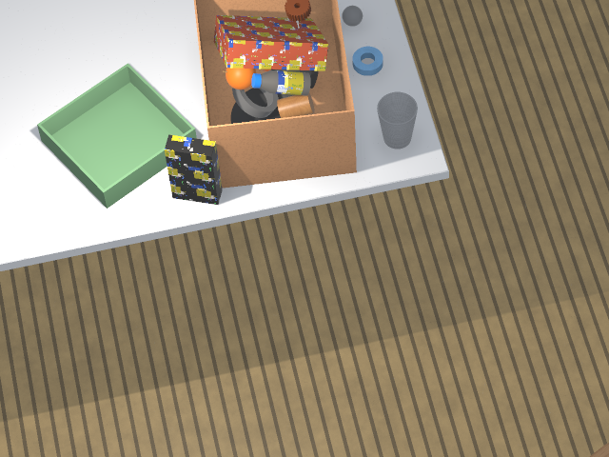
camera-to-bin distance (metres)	4.4
